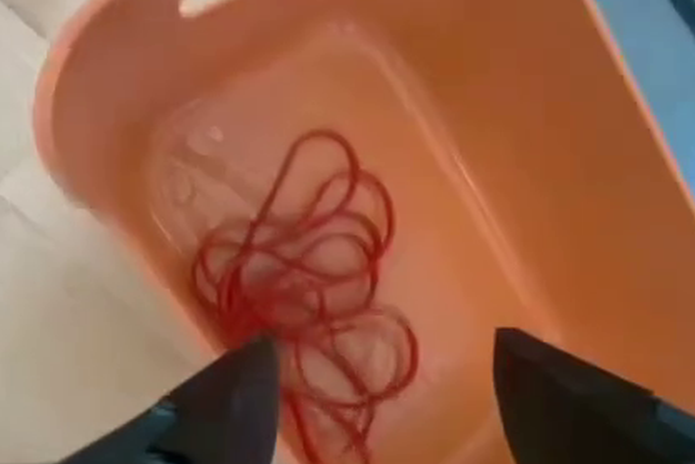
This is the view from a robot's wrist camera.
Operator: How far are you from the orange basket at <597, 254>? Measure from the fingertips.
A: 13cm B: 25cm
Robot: A
